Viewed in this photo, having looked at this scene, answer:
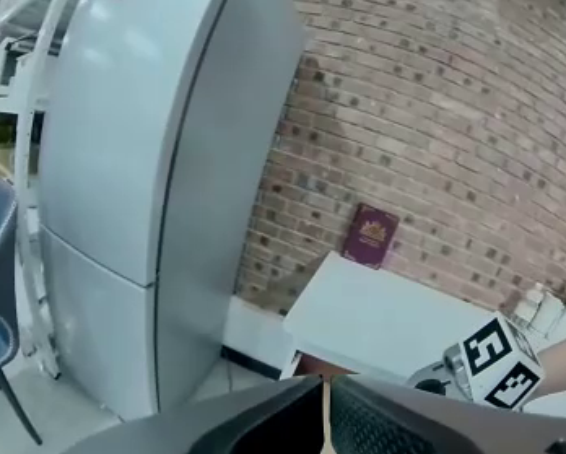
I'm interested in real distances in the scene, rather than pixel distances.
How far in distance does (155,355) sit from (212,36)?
30.31 inches

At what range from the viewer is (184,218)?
22.95 inches

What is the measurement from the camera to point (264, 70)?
66.0cm

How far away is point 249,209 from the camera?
0.946 metres

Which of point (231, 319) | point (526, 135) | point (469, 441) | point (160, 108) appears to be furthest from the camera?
point (231, 319)

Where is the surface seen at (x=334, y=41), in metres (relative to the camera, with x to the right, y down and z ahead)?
(0.177, -0.737, 0.848)

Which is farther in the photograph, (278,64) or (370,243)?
(370,243)

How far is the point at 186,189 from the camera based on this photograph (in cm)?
55.3

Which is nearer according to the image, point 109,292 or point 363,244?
point 109,292

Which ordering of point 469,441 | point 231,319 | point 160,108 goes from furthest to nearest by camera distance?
point 231,319, point 160,108, point 469,441

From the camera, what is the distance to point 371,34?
800 millimetres

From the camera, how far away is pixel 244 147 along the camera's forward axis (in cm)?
74.0

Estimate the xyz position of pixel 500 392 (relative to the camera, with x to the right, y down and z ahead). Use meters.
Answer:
(0.211, 0.162, 0.153)

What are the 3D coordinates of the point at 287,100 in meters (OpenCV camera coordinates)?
(0.007, -0.506, 0.940)

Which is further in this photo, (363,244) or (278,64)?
(363,244)

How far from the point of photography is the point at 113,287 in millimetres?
536

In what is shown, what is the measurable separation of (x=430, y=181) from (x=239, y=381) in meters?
1.216

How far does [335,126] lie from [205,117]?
0.544 meters

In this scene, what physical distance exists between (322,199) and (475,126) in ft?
2.161

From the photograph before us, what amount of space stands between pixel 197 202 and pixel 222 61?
0.329 meters

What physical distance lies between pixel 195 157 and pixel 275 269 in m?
0.639

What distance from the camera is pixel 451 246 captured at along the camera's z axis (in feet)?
2.690

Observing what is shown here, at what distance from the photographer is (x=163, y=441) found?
0.047 metres
